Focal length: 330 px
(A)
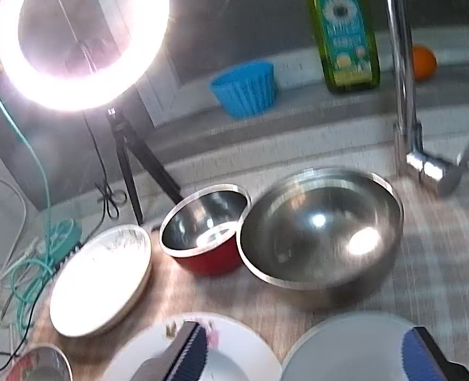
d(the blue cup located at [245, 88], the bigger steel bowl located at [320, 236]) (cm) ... 29
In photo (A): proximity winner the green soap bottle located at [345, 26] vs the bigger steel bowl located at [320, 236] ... bigger steel bowl
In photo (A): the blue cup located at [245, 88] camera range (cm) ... 50
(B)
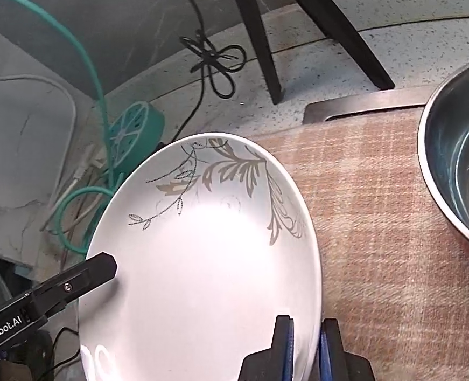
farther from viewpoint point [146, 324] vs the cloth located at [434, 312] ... point [146, 324]
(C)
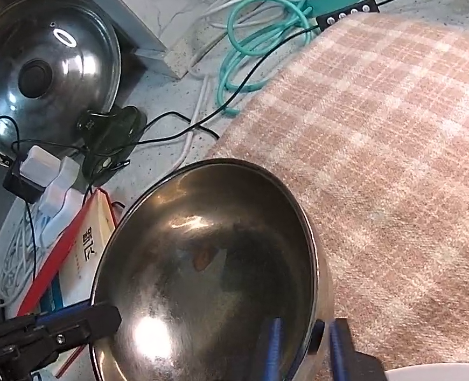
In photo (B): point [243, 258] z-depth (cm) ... 16
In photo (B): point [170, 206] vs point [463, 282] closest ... point [463, 282]
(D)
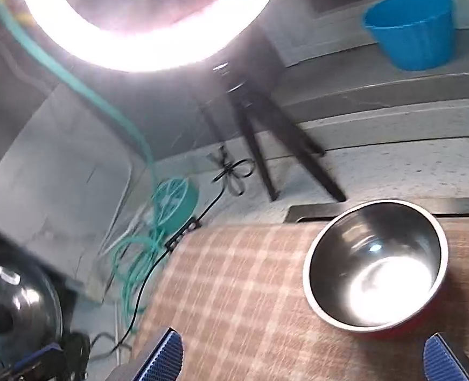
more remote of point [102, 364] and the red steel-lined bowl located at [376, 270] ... point [102, 364]
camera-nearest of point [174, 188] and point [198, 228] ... point [198, 228]
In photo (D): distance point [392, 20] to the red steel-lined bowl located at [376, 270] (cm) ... 30
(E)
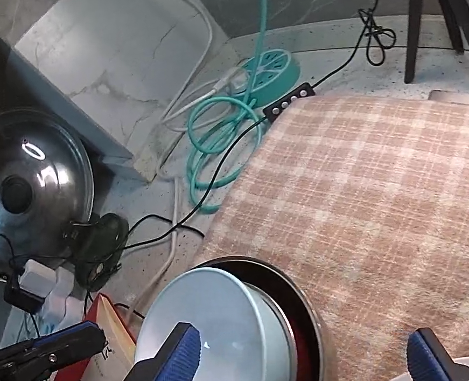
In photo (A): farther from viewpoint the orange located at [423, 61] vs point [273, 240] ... orange located at [423, 61]
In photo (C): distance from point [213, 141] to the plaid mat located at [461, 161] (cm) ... 24
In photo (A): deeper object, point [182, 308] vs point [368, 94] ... point [368, 94]
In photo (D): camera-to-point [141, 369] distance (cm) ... 9
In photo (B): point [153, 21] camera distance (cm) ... 36
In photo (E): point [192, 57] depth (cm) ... 55
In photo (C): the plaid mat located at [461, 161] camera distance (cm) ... 16
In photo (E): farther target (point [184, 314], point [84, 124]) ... point [84, 124]
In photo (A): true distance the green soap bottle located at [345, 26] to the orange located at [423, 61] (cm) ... 15
